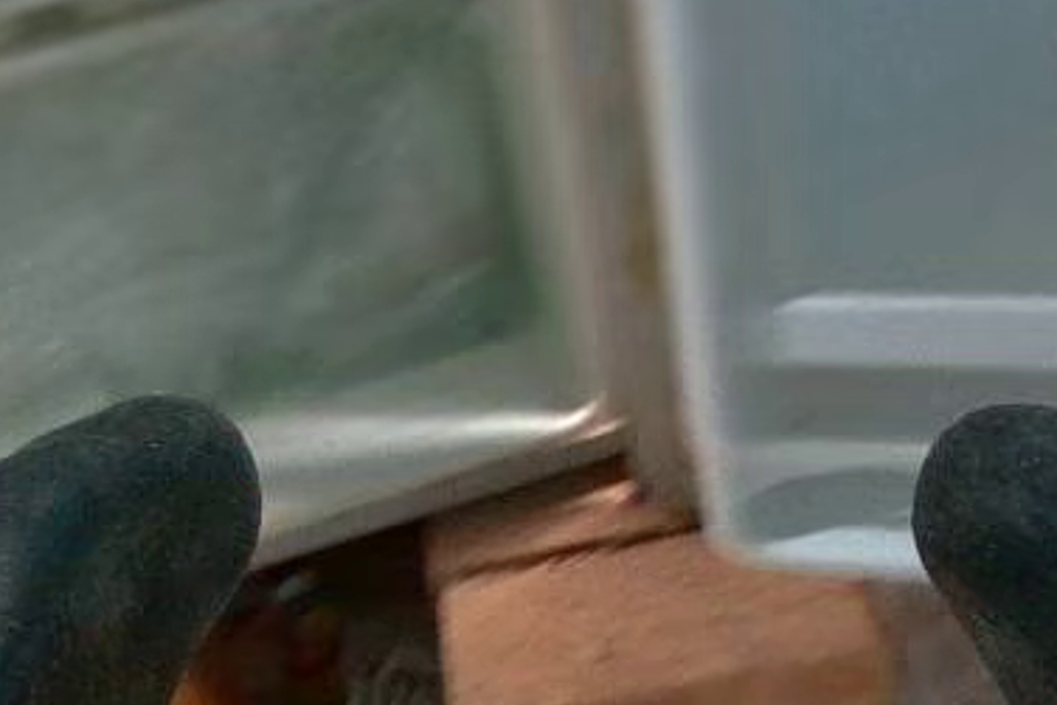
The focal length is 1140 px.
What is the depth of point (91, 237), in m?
0.548
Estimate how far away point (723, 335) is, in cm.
38.2
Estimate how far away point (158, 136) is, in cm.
52.5
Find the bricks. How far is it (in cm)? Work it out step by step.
Position in the image: (656, 675)
Opposite edges: (447, 696), (870, 606)
Apparent span = √((870 − 447)² + (696 − 606)²) = 432 px
Real span ≈ 20.4 cm
Depth = focal length × real span / apparent span = 1140 × 20.4 / 432 = 53.8 cm
